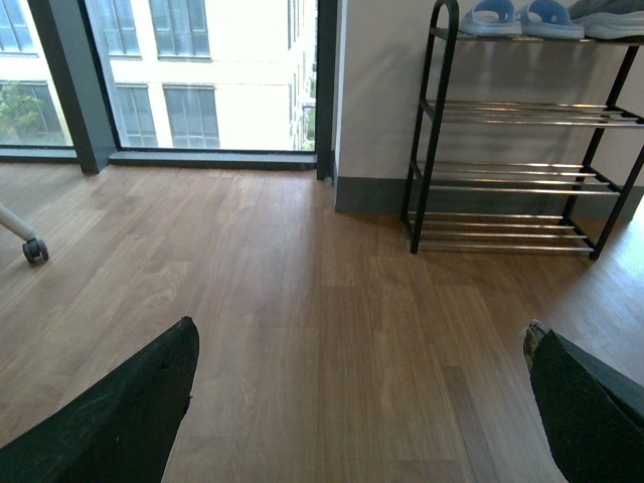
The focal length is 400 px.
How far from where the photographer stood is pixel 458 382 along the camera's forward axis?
27.61 inches

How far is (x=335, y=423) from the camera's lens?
0.64m

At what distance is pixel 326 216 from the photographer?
1.22m

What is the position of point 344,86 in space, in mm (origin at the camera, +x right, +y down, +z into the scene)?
(61, -434, 1080)

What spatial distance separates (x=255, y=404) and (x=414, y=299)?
412 mm

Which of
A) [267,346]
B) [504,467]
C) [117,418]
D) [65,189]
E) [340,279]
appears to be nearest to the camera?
[117,418]

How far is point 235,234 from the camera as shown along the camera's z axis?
112.4 cm

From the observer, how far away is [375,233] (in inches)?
44.73

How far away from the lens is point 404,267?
994mm

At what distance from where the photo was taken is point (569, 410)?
8.2 centimetres

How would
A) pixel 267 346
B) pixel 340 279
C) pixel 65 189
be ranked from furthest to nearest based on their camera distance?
pixel 65 189 → pixel 340 279 → pixel 267 346

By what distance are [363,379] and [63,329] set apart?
1.992ft

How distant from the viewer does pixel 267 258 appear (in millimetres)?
1025

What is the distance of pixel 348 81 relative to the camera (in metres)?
1.07

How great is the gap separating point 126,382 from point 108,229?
121.6cm

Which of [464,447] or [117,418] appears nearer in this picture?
[117,418]

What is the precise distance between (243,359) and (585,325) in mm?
692

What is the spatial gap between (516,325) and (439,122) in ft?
1.52

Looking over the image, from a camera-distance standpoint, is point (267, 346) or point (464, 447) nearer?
point (464, 447)

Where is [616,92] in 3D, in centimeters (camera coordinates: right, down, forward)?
(73.9, -38.9, 100.0)

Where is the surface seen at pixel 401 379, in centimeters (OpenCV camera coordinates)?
(14.2, 23.5, 70.9)

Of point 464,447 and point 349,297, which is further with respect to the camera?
point 349,297

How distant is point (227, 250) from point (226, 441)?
53.6 centimetres
